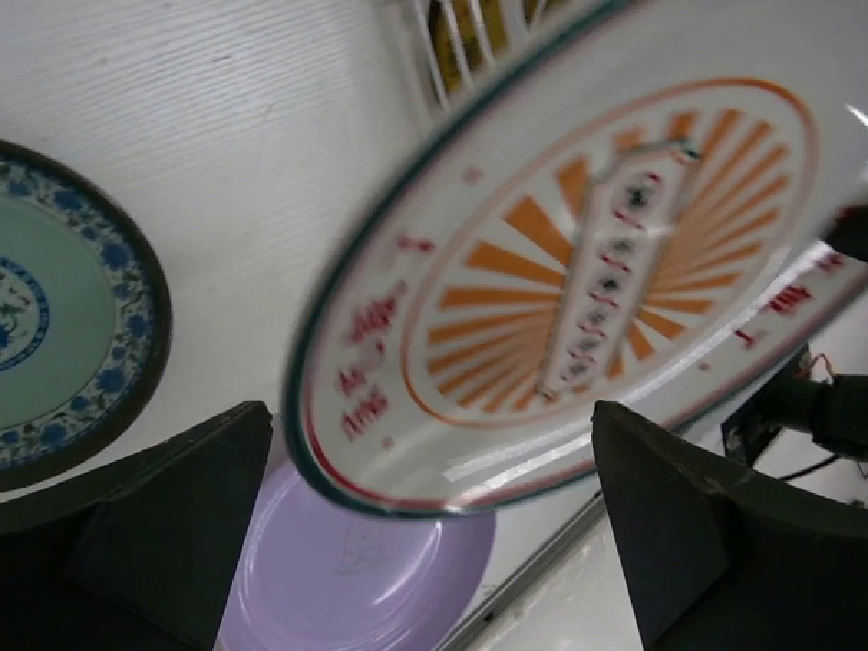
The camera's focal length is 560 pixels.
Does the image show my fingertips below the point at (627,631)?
no

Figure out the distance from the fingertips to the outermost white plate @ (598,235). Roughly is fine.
approx 6cm

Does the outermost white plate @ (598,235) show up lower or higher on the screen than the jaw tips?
higher

